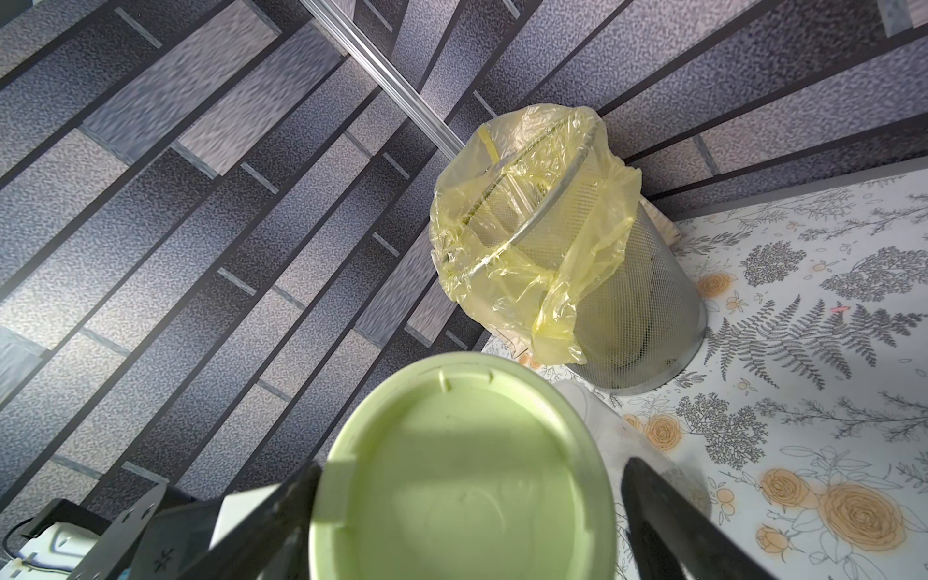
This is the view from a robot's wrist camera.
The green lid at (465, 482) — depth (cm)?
9.3 cm

